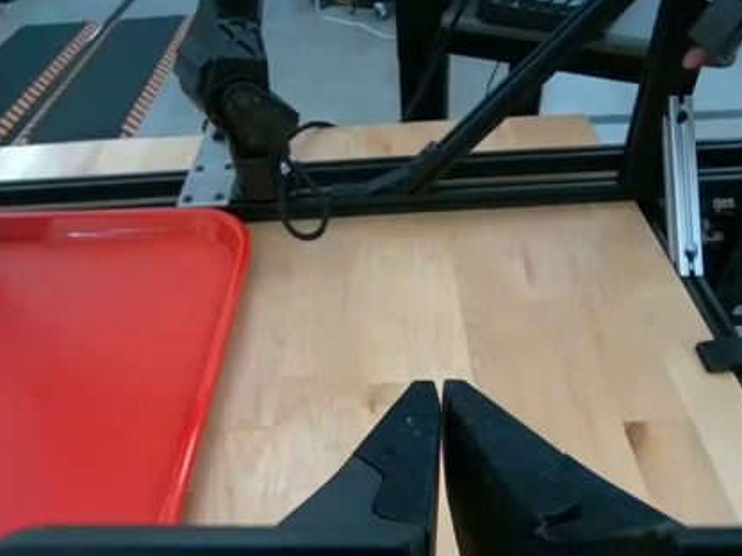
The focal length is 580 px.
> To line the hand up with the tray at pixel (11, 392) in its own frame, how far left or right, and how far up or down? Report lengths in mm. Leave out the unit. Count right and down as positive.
(-291, 148)
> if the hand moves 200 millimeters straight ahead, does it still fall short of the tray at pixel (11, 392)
yes
